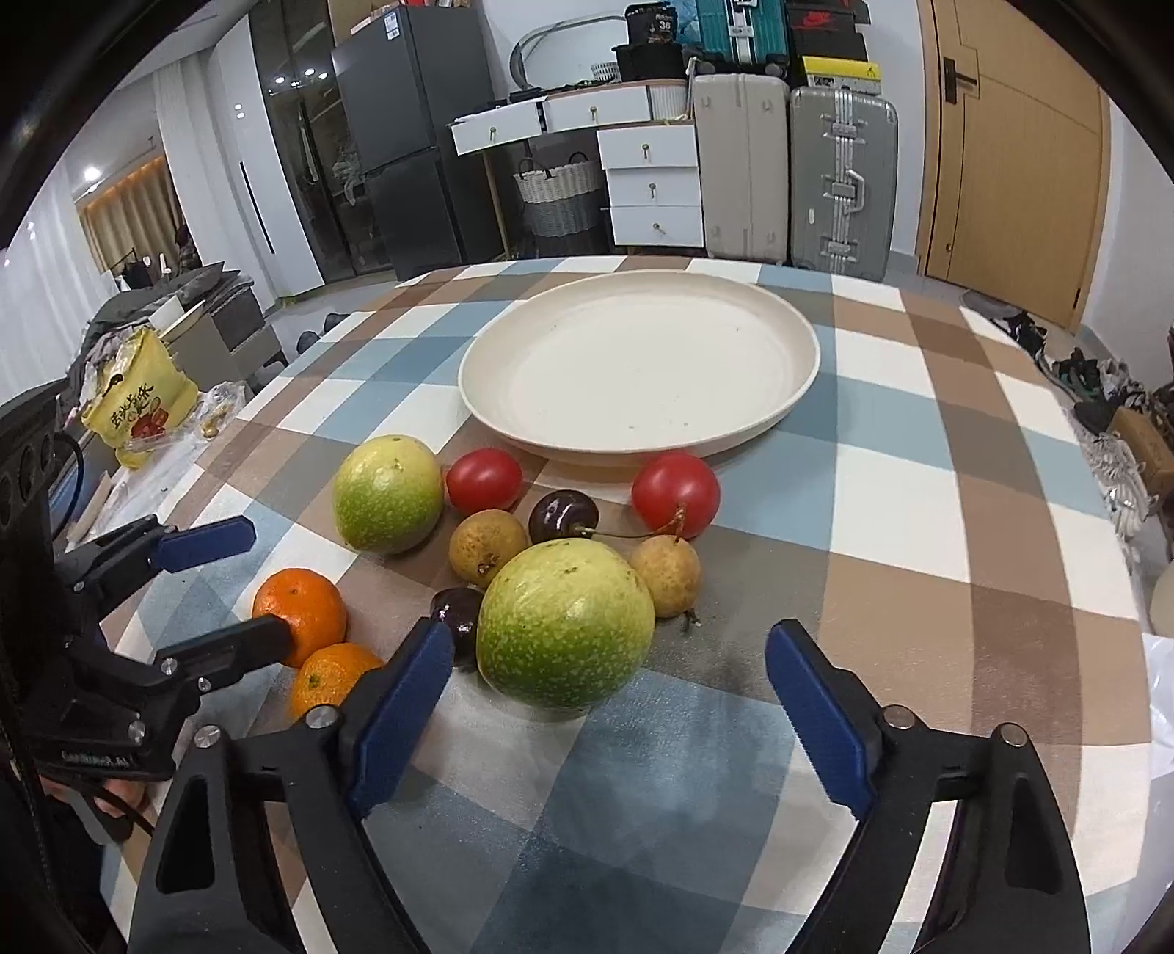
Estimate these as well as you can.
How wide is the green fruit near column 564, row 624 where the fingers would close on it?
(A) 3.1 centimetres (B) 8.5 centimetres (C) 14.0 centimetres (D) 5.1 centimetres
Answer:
D
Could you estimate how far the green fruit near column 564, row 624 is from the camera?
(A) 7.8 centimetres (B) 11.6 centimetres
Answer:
B
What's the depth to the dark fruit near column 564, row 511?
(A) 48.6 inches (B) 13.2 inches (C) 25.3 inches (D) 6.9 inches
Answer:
D
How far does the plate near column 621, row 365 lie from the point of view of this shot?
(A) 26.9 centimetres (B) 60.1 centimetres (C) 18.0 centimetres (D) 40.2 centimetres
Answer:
A
